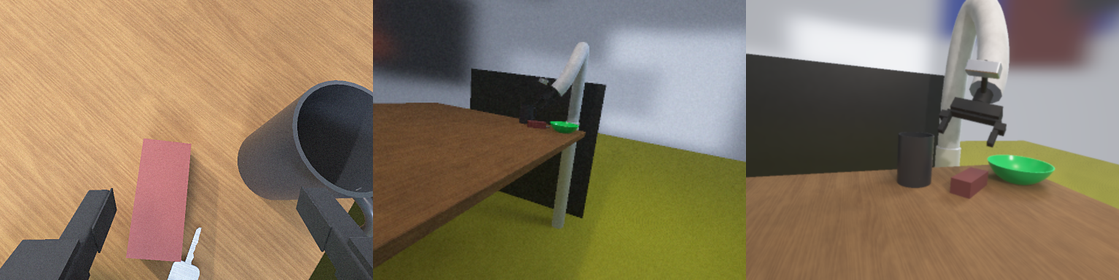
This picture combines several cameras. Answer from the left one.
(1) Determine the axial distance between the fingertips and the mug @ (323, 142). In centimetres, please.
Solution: 9.5 cm
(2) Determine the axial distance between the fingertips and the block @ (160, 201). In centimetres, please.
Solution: 5.1 cm
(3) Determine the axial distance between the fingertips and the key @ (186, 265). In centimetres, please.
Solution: 3.8 cm
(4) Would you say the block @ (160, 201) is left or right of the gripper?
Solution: Left
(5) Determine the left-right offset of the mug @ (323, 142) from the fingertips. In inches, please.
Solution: Right: 4.6 in
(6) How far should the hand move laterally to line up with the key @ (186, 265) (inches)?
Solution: Left: 0.4 in
